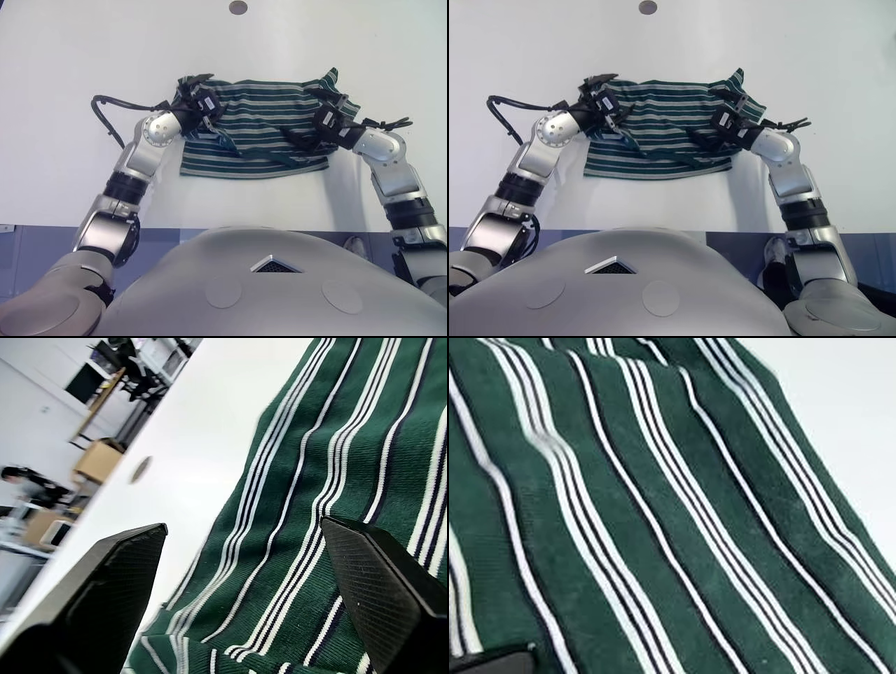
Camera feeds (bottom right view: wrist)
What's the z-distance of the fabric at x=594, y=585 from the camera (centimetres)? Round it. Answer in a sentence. From where the picture was taken, the fabric at x=594, y=585 is about 12 centimetres away.
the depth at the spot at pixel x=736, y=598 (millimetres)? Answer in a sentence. From where the picture was taken, the spot at pixel x=736, y=598 is about 135 millimetres away.
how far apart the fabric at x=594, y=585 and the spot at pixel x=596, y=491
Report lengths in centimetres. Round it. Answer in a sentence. The actual distance between the fabric at x=594, y=585 and the spot at pixel x=596, y=491 is close to 3 centimetres.
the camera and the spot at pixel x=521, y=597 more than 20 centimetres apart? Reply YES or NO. NO.
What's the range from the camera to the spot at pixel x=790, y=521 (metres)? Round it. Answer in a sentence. The depth of the spot at pixel x=790, y=521 is 0.16 metres.
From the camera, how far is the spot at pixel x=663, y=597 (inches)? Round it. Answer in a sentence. The spot at pixel x=663, y=597 has a depth from the camera of 5 inches.
